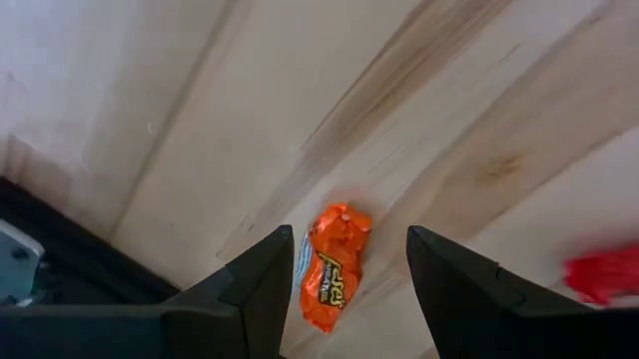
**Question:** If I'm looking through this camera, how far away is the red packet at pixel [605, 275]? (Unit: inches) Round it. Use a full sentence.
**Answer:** From the viewpoint of this photo, the red packet at pixel [605, 275] is 5 in away.

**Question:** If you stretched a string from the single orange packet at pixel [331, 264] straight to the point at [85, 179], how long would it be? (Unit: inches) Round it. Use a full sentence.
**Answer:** The point at [85, 179] lies at a distance from the single orange packet at pixel [331, 264] of about 6 in.

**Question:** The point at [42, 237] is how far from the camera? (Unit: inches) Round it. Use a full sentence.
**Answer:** The camera is separated from the point at [42, 237] by 7 in.

